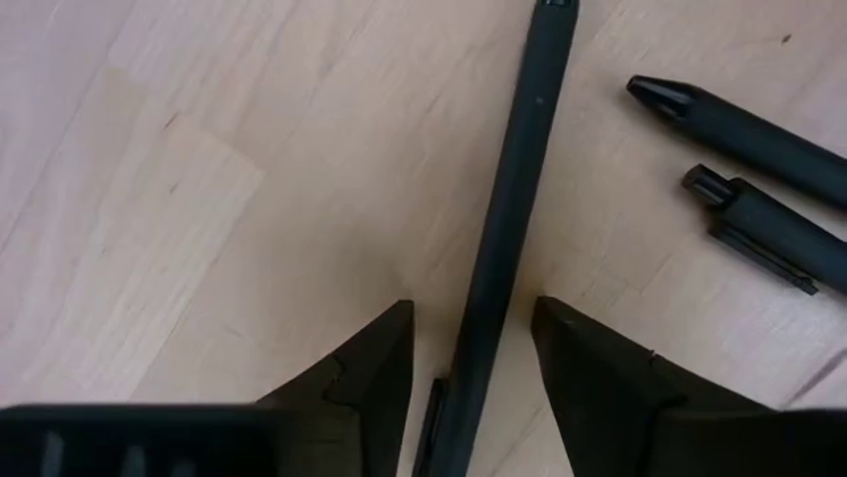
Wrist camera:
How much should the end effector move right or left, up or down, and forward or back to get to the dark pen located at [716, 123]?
0.053 metres right, 0.048 metres up, 0.001 metres back
